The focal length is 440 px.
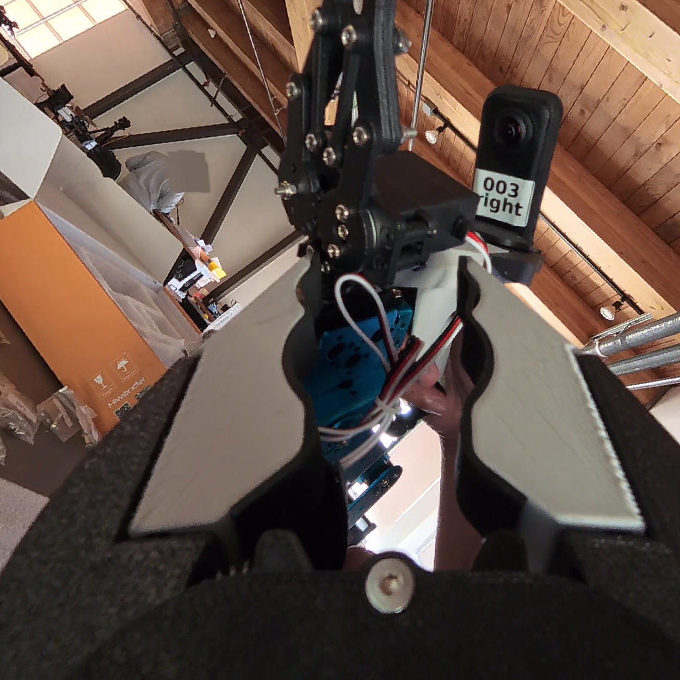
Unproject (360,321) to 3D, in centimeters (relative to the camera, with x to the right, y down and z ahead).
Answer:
(0.8, -0.7, 14.4)

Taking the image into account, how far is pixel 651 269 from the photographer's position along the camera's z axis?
8.133 ft

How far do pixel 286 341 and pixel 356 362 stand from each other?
57mm

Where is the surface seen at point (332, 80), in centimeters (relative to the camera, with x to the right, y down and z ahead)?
(-0.1, -7.3, 11.8)

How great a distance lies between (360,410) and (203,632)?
0.364 feet

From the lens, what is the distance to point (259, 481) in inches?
2.81

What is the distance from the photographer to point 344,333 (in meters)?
0.144

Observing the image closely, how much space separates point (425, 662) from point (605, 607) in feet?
0.070

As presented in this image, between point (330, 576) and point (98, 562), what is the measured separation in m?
0.031

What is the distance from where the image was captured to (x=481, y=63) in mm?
2801

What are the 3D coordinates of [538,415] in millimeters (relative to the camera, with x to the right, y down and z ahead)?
(36, 13, 76)

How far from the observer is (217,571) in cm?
6.7

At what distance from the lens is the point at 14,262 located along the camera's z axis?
516mm

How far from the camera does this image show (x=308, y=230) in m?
0.136

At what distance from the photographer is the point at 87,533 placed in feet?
0.224

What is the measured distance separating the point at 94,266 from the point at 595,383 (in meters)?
0.694

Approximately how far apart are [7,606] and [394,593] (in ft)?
0.154

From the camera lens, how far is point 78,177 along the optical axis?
2.956 ft
